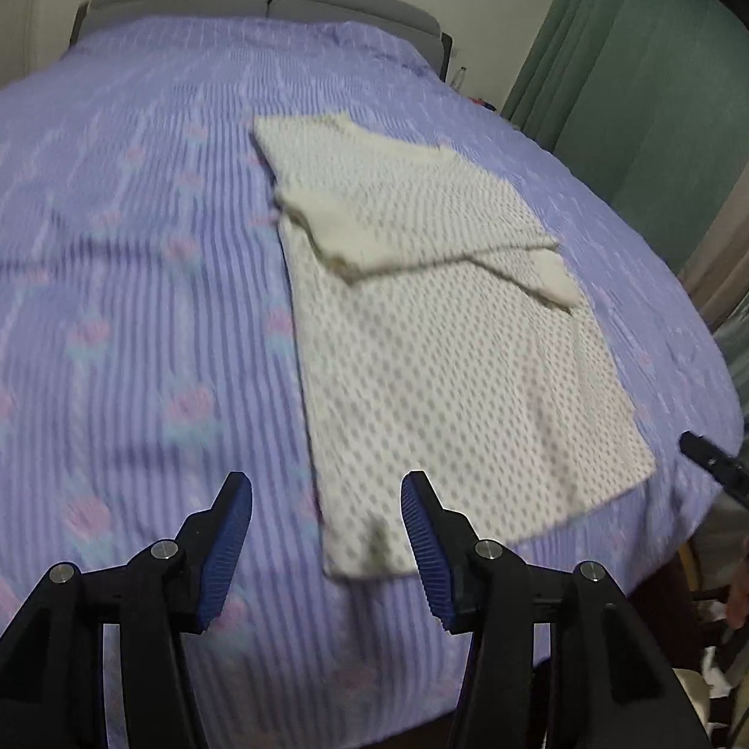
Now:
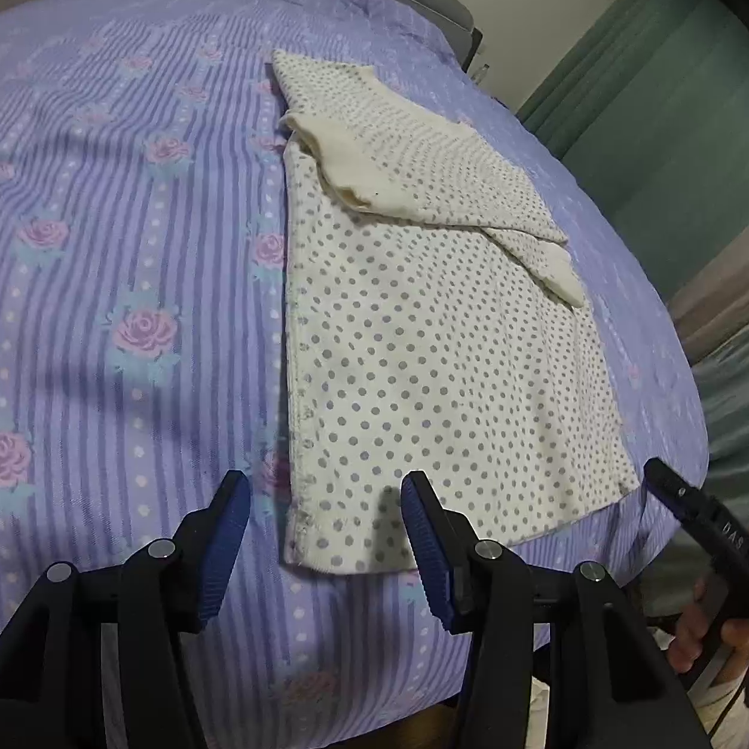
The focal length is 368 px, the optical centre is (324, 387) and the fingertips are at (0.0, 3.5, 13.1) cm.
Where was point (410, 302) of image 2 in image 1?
[404, 345]
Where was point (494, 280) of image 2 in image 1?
[484, 303]
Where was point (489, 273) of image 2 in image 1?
[480, 298]
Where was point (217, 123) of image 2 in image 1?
[217, 207]
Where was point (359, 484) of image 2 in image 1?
[377, 504]
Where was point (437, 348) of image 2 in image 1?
[432, 381]
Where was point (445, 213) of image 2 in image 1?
[429, 254]
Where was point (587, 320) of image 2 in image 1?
[587, 317]
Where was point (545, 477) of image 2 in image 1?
[550, 476]
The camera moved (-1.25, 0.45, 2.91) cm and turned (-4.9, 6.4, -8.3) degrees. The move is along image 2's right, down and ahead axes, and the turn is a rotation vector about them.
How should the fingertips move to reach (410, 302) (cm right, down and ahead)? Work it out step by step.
In image 1: (404, 345)
Lens distortion: small
Without the rotation = (404, 345) rotated by (4.9, -6.4, 8.3) degrees = (370, 323)
Parallax in x = 370 - 410 = -40 px
Pixels from centre = 370 - 324 = 46 px
Depth = (focal length * move right - pixels from centre * move ahead) / parallax = (368 * (-1.25) - 46 * 2.91) / (-40) = (-460 - 133.86) / (-40) = -593.86 / (-40) = 14.8 cm
Right of the camera: about 3.6 cm
Down from the camera: about -3.6 cm
Offset = (right, down, depth) - fingertips = (3.6, -3.6, 14.8) - (0.0, 3.5, 13.1) = (3.6, -7.1, 1.7) cm
If I closed now, would that point be between the fingertips? no
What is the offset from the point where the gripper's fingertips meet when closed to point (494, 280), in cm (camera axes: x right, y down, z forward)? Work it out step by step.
In image 1: (484, 303)
Lens distortion: large, but it has little effect on this depth
Without the rotation = (484, 303) rotated by (4.9, -6.4, 8.3) degrees = (452, 294)
Parallax in x = 452 - 494 = -42 px
Pixels from centre = 452 - 324 = 128 px
Depth = (focal length * move right - pixels from centre * move ahead) / parallax = (368 * (-1.25) - 128 * 2.91) / (-42) = (-460 - 372.48) / (-42) = -832.48 / (-42) = 19.8 cm
Right of the camera: about 10.2 cm
Down from the camera: about -6.5 cm
Offset = (right, down, depth) - fingertips = (10.2, -6.5, 19.8) - (0.0, 3.5, 13.1) = (10.2, -10.0, 6.7) cm
If I closed now, would that point be between the fingertips? no
